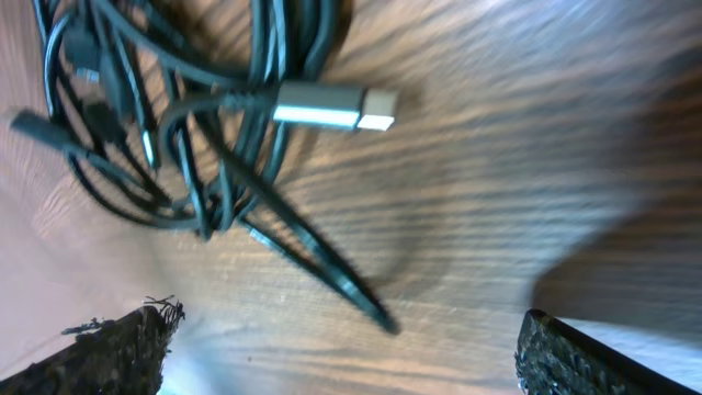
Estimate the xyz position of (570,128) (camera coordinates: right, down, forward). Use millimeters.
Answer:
(46, -14, 74)

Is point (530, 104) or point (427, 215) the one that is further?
point (427, 215)

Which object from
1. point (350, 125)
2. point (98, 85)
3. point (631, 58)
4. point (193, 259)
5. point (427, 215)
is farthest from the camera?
point (193, 259)

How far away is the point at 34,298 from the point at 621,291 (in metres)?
0.963

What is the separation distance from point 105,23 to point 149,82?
0.027m

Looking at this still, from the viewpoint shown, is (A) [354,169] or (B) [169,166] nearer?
(A) [354,169]

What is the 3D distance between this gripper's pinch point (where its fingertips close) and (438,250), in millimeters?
37

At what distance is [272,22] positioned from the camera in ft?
0.304

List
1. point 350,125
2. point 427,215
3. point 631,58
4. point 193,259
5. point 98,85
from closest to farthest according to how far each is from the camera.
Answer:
point 631,58 < point 350,125 < point 427,215 < point 98,85 < point 193,259

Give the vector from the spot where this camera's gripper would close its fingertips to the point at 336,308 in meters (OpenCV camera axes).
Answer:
(-0.005, 0.017, 0.069)

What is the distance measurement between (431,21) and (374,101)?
2.2 cm

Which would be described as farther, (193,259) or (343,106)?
(193,259)

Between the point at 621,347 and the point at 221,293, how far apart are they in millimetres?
222

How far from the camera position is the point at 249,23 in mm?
110

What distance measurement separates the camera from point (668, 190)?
0.069 metres

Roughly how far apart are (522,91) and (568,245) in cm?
3.9

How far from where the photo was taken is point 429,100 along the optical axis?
0.089m

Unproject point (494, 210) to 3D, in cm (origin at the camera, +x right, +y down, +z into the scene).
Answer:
(3.8, 0.4, 9.3)

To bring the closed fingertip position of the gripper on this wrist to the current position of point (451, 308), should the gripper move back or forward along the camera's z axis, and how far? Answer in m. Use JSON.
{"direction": "forward", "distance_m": 0.025}

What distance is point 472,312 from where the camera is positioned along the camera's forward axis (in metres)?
0.115

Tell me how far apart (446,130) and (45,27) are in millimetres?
202

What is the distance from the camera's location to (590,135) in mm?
72

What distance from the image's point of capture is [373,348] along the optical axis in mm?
162

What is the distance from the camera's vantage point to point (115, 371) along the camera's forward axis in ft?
0.243

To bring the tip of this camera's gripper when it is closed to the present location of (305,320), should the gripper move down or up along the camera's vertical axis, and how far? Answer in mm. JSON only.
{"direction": "down", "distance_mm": 32}

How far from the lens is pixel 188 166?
0.141 m

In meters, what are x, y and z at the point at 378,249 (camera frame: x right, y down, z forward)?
(0.011, 0.019, 0.127)
